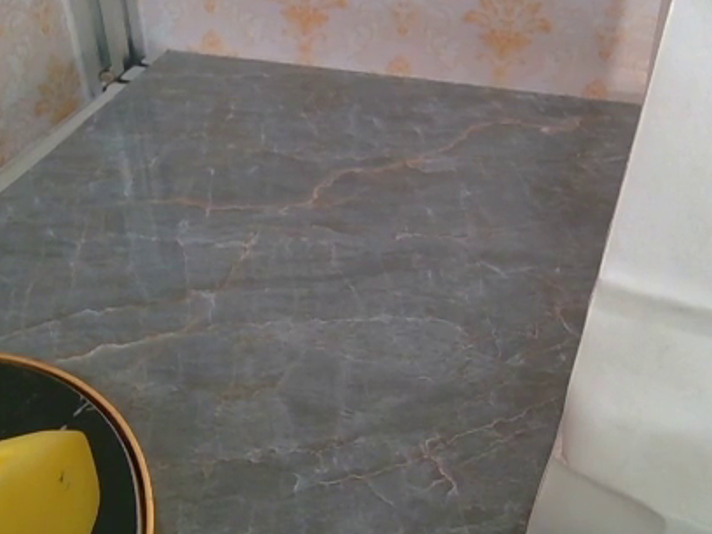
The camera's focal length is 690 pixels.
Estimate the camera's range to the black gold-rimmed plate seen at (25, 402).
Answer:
22.0 cm
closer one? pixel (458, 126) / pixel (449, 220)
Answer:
Pixel (449, 220)
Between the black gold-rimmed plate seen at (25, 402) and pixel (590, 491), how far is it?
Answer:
16.6 cm
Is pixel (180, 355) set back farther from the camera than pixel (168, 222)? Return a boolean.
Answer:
False
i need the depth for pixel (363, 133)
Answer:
39.6 cm
